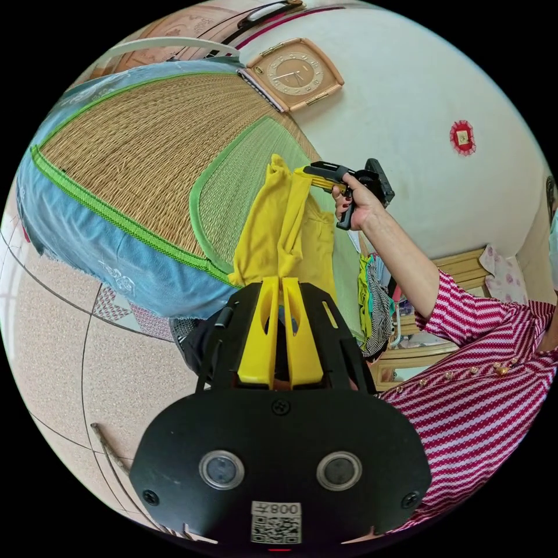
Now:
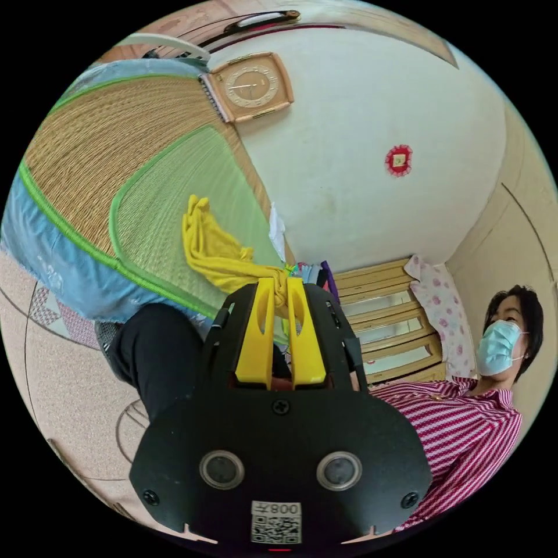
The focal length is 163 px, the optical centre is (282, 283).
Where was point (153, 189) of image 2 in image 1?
[233, 182]
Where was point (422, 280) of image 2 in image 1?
[497, 275]
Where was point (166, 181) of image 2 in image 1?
[244, 172]
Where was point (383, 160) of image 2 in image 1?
[448, 137]
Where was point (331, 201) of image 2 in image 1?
[403, 186]
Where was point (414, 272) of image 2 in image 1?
[489, 266]
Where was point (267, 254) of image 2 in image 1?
[344, 245]
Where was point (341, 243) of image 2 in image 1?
[415, 231]
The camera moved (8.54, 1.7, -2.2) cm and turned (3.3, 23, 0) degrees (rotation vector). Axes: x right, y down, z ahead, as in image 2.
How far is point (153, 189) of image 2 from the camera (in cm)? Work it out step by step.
In image 1: (233, 182)
Lens distortion: too large to triangulate
Depth ≈ 28.0 cm
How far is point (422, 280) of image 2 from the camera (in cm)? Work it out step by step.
In image 1: (497, 275)
Lens distortion: too large to triangulate
Depth ≈ 207.0 cm
